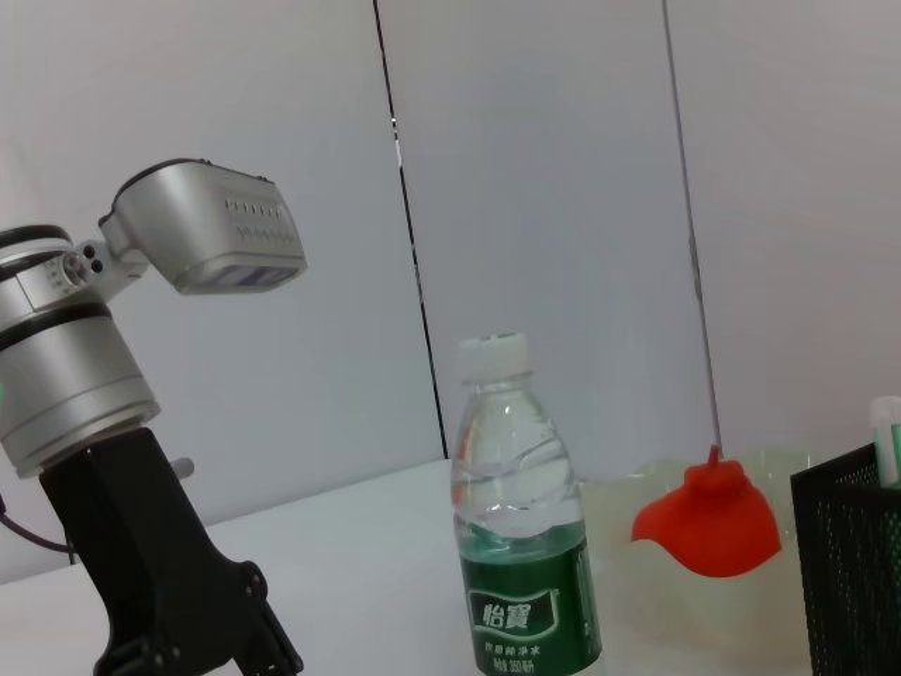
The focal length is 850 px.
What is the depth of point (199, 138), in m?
0.85
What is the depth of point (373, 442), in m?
0.96
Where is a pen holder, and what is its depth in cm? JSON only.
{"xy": [846, 517], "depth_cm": 33.0}
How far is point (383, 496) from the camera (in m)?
0.87
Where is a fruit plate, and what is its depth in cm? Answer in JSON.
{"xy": [746, 616], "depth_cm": 45.3}
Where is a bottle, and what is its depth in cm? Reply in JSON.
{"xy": [514, 489], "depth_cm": 37.9}
